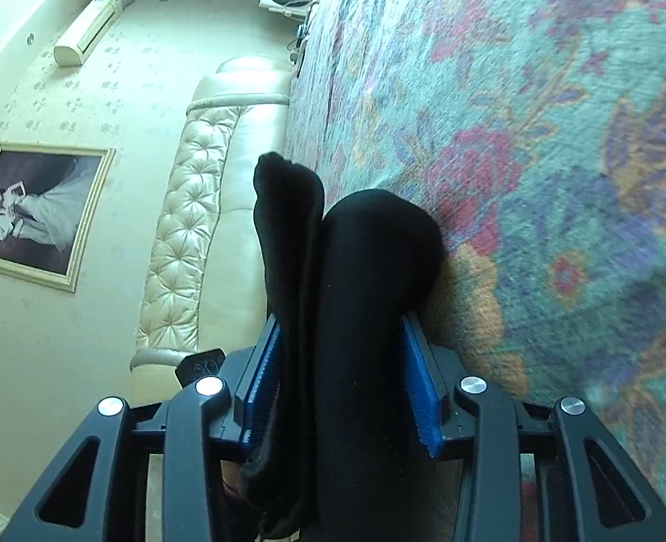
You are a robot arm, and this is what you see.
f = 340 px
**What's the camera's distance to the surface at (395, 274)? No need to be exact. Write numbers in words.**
Twelve centimetres

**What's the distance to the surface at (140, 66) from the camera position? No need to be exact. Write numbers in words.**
One hundred eighty centimetres

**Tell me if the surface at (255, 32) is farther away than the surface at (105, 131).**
Yes

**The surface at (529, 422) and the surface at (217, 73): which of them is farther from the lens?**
The surface at (217, 73)

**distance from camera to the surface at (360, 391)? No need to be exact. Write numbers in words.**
Eleven centimetres

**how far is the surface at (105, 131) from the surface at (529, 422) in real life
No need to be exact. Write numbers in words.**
Two hundred thirty-four centimetres

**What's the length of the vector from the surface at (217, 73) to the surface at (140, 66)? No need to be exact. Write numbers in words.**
Eighty-three centimetres

